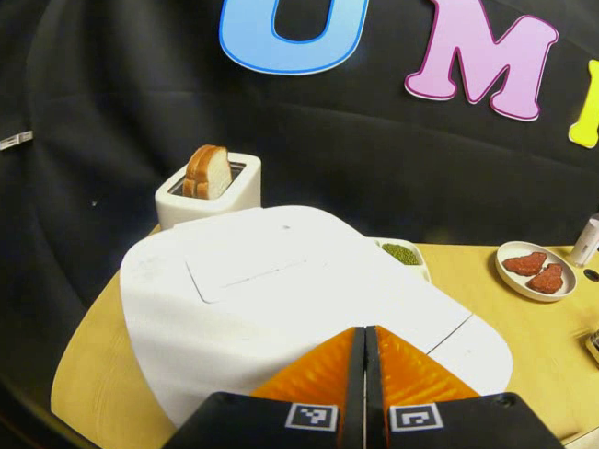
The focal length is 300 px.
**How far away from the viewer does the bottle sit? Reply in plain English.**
Approximately 0.429 meters.

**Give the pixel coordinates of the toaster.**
196,210

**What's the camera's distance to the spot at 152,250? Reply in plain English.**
0.225 meters or so.

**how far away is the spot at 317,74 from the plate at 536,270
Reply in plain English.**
approx 0.645 meters

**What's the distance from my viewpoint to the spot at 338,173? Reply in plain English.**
That's 0.602 meters.

